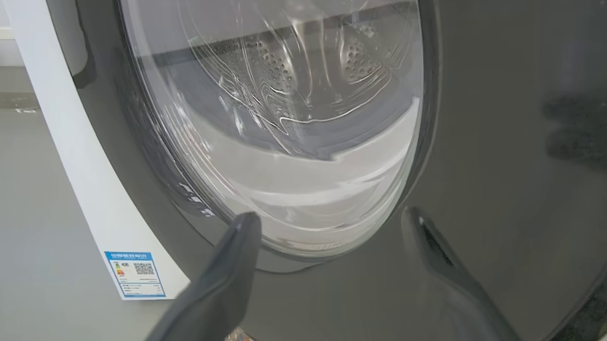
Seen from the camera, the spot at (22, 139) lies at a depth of 42.8 inches.
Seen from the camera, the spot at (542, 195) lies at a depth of 4.5 inches.
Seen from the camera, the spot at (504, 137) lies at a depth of 4.7 inches.
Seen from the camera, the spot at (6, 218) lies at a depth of 31.7 inches.
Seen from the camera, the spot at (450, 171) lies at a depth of 5.5 inches.
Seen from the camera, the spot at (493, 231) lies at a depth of 5.2 inches.
